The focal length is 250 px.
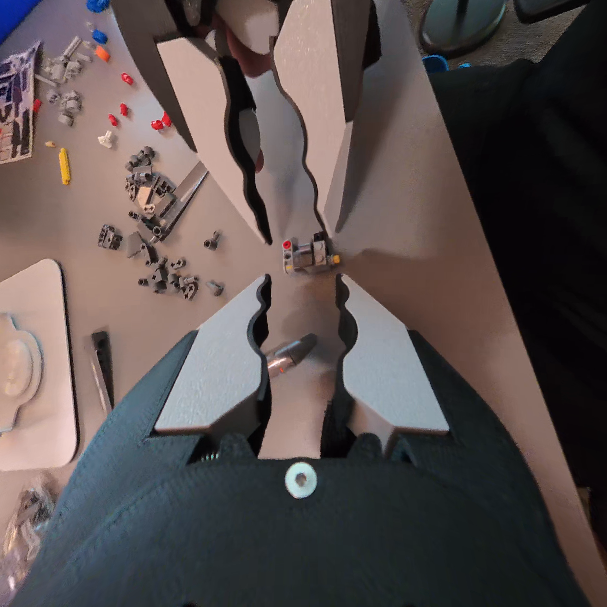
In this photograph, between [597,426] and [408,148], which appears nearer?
[408,148]

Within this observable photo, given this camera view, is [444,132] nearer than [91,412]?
Yes

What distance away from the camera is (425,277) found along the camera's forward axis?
15.5cm

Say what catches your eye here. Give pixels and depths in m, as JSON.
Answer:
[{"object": "yellow rod", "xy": [64, 166], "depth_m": 0.286}, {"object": "white board", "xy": [33, 361], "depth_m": 0.281}, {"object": "small grey brick assembly", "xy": [309, 254], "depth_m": 0.167}]

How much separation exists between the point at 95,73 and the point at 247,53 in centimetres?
27.9

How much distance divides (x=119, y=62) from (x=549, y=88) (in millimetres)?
384

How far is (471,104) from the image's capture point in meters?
0.291

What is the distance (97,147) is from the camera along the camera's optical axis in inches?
10.79

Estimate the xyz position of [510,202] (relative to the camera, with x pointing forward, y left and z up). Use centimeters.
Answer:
(19.1, -15.5, 7.6)

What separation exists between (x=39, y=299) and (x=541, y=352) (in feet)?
1.672

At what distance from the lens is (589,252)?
0.148m

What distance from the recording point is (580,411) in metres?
0.219

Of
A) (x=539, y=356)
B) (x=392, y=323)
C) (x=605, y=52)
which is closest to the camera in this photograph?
(x=392, y=323)

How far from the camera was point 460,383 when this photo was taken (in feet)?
0.240

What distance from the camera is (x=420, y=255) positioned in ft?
0.515

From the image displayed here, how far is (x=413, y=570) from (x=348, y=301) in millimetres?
81

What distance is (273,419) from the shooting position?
185 millimetres

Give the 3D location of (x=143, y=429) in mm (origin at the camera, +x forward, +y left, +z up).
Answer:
(62, 39, -30)
